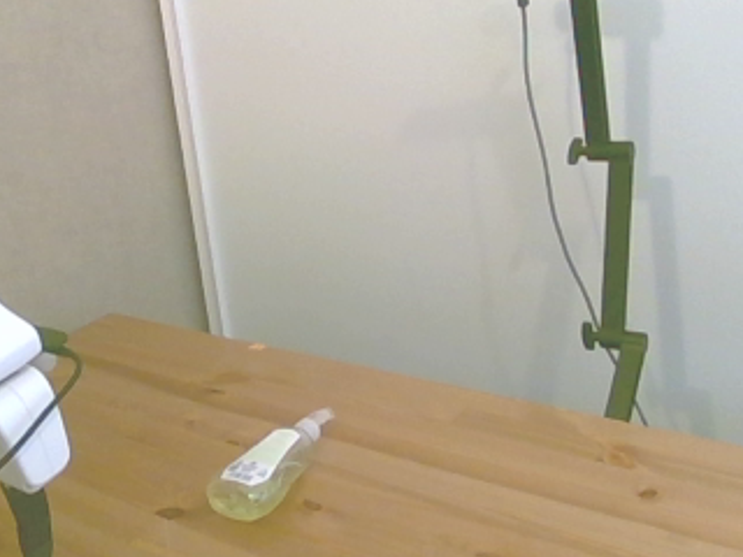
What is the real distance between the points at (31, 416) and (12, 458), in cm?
3.1
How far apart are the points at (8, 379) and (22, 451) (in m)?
0.047
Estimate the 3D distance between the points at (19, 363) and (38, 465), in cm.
6.9
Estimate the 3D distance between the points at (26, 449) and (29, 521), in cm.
9.0
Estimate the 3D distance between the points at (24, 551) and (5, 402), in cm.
14.4
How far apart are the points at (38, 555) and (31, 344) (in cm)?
17.6
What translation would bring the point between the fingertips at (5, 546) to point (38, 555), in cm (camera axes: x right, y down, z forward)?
3.4, -0.7, -3.7
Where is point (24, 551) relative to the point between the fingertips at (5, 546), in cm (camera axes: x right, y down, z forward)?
2.5, -1.3, -4.4
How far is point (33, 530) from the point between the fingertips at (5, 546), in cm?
6.5
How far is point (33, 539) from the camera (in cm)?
66.7
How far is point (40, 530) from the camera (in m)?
0.670
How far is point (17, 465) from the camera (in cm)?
60.2
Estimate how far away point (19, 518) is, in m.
0.652
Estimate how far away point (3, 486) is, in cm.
64.8
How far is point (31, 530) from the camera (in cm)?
66.2
